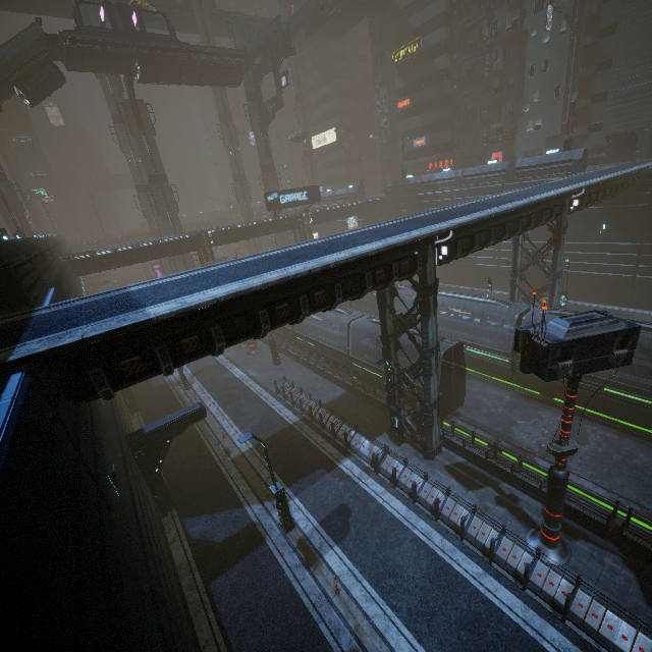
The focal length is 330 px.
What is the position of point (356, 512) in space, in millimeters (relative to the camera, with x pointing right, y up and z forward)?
(1402, -8723, 15211)

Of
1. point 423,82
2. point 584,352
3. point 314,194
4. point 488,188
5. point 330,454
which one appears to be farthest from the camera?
point 423,82

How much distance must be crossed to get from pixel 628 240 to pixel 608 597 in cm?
2974

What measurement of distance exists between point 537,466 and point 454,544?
661 cm

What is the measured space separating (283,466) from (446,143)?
1988 inches

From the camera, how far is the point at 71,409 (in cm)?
715

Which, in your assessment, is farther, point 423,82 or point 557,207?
point 423,82

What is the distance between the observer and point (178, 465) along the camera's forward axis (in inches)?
785

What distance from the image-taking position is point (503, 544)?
40.8 ft

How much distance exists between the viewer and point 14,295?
9531 mm

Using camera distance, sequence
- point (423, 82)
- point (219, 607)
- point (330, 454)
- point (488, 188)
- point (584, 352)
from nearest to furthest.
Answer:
point (584, 352), point (219, 607), point (330, 454), point (488, 188), point (423, 82)

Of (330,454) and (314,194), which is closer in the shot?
(330,454)

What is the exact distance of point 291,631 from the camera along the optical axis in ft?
37.4

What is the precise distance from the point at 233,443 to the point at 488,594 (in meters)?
15.2

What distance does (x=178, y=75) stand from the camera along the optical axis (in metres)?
35.9

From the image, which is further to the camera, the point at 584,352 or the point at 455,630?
the point at 455,630

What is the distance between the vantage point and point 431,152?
50.4 meters

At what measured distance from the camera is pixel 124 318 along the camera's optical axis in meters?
6.76

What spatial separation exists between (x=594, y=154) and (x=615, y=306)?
2105 cm

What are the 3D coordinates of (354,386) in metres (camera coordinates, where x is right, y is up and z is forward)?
(2.02, -4.38, 23.56)

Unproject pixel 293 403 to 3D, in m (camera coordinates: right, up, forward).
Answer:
(-2.31, -5.62, 23.52)

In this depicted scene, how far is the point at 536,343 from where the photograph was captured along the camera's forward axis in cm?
928

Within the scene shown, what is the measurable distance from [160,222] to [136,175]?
23.0 feet
